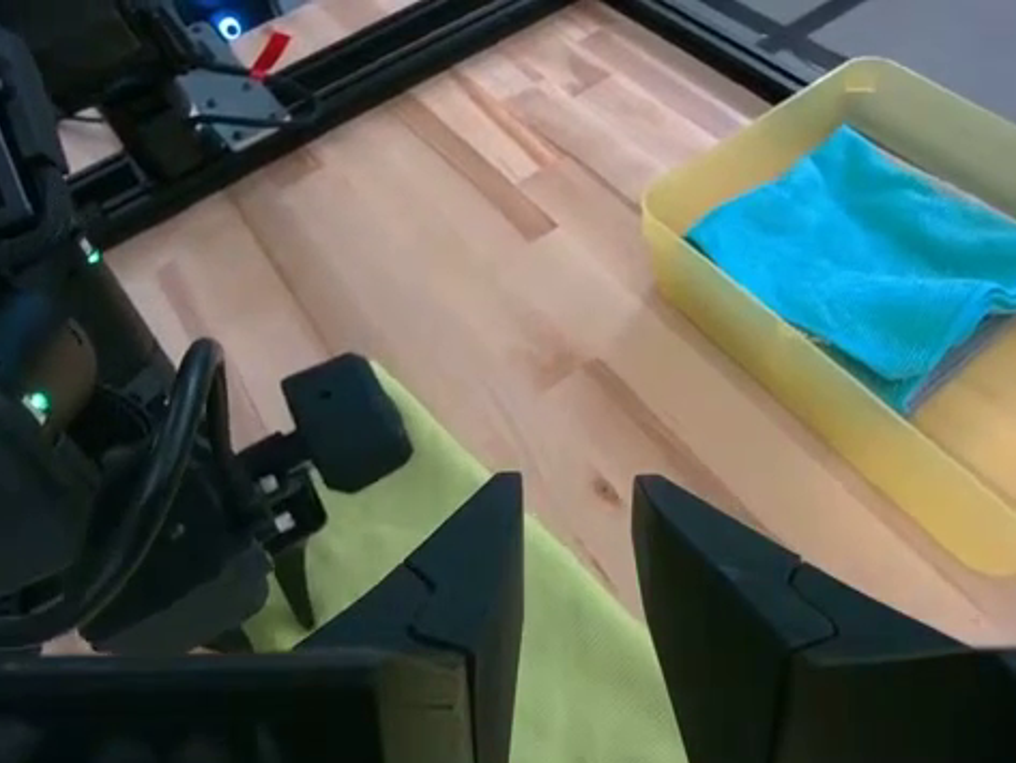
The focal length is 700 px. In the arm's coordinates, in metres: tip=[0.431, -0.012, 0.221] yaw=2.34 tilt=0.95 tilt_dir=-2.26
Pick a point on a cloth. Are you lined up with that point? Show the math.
Cloth: at (591, 706)
Going straight down, the gripper lands at: (641, 719)
Gap right in the image ≈ -0.021 m
Gap up in the image ≈ 0.005 m
Image right, in the arm's axes = (cos(yaw), sin(yaw)) = (cos(2.34), sin(2.34)) = (-0.696, 0.718)
Image up, in the arm's axes = (-sin(yaw), cos(yaw)) = (-0.718, -0.696)
Move = gap right · image right + gap up · image up = -0.021 · (-0.696, 0.718) + 0.005 · (-0.718, -0.696) = (0.011, -0.019) m
New position = tip + move = (0.431, -0.012) + (0.011, -0.019) = (0.442, -0.031) m
Distance to move = √(0.011² + (-0.019)²) = 0.022 m
Lined up (within 0.02 m)? 0.022 ≥ 0.02, so no
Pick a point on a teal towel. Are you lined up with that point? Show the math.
Teal towel: at (873, 256)
Going straight down, the gripper lands at: (641, 719)
Gap right in the image ≈ 0.144 m
Gap up in the image ≈ 0.222 m
Image right, in the arm's axes = (cos(yaw), sin(yaw)) = (cos(2.34), sin(2.34)) = (-0.696, 0.718)
Image up, in the arm's axes = (-sin(yaw), cos(yaw)) = (-0.718, -0.696)
Move = gap right · image right + gap up · image up = 0.144 · (-0.696, 0.718) + 0.222 · (-0.718, -0.696) = (-0.260, -0.051) m
New position = tip + move = (0.431, -0.012) + (-0.260, -0.051) = (0.171, -0.063) m
Distance to move = √((-0.260)² + (-0.051)²) = 0.265 m
Lined up (within 0.02 m)? 0.265 ≥ 0.02, so no
